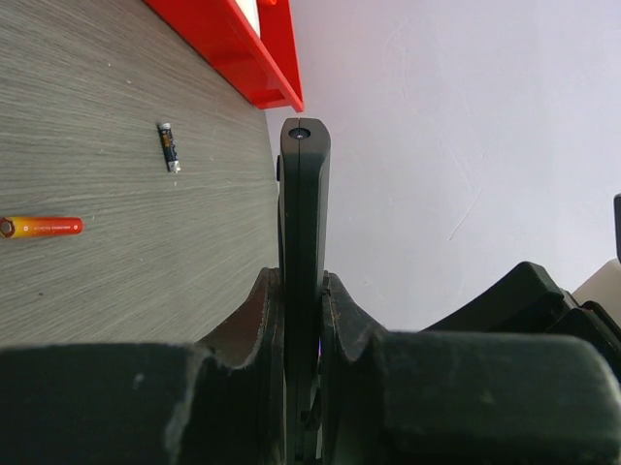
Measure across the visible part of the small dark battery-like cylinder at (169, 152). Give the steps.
Real size ≈ 4.3 cm
Endpoints: (163, 123), (174, 173)
Size in pixels = √((174 - 163)² + (173 - 123)²) = 51 px
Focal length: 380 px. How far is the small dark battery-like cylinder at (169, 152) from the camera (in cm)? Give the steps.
Depth = focal length × real size / size in pixels = 380 × 4.3 / 51 = 32.0 cm
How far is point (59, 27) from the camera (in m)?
0.232
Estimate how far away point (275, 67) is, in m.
0.457
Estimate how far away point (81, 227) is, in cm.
21.6
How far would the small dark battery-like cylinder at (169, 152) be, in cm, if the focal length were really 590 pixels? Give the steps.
Depth = focal length × real size / size in pixels = 590 × 4.3 / 51 = 49.7 cm
